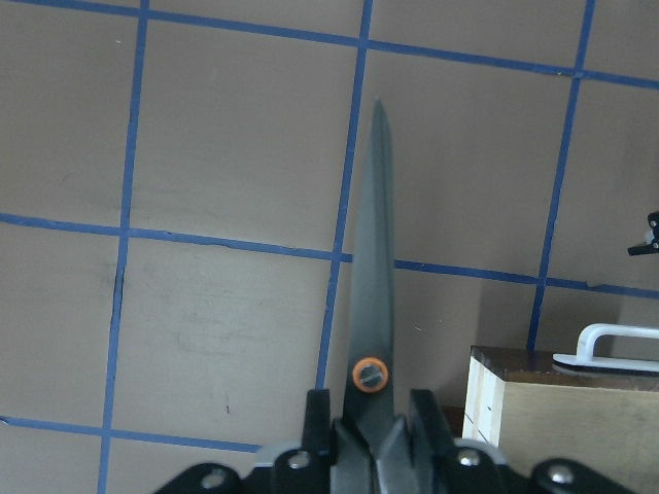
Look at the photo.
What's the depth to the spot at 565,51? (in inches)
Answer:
approx. 21.0 inches
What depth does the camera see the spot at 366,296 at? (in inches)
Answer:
approx. 5.6 inches
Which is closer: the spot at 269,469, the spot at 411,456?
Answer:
the spot at 269,469
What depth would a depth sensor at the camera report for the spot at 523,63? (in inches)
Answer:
approx. 21.0 inches
